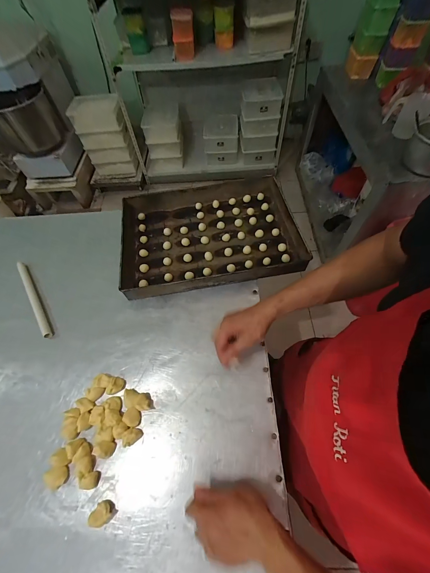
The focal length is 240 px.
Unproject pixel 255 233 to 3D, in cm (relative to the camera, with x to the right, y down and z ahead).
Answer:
(12.4, -16.5, 74.3)

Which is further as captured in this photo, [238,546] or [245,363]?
[245,363]

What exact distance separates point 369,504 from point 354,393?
98mm

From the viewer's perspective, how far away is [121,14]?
5.137ft

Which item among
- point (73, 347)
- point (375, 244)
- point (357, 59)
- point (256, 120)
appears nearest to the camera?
point (375, 244)

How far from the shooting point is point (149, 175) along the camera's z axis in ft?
6.824

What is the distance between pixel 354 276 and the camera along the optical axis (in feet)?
1.409

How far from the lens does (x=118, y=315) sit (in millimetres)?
631

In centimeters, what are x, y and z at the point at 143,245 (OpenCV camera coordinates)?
(-22.0, -12.7, 73.9)

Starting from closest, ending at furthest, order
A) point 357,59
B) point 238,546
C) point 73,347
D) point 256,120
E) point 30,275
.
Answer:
point 238,546 < point 73,347 < point 30,275 < point 357,59 < point 256,120

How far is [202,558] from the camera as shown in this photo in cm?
40.1

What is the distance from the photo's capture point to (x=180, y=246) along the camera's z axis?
748mm

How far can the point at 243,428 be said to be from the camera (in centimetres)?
49.4

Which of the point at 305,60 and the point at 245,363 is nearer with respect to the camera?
the point at 245,363

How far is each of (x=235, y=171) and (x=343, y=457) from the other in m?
2.254

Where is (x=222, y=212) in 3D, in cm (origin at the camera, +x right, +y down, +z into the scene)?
(2.3, -24.0, 78.5)

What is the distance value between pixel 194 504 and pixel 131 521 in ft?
0.449

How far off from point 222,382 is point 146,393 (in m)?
0.167

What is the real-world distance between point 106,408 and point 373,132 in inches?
62.98

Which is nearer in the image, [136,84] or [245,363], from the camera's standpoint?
[245,363]

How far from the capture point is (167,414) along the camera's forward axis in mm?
512

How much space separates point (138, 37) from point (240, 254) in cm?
193.4

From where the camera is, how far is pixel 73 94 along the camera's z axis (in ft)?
6.089
